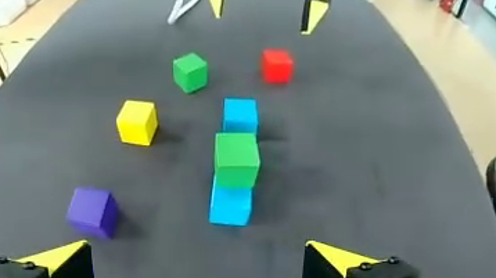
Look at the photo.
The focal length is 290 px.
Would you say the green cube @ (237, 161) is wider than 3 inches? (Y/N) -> N
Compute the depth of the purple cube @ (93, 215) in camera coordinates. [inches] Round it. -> 8 inches
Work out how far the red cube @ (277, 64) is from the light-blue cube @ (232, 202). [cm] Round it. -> 19 centimetres
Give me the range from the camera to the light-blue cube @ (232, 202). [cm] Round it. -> 21 centimetres
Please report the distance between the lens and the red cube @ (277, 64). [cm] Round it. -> 33 centimetres
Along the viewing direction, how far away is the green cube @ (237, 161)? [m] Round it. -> 0.20 metres
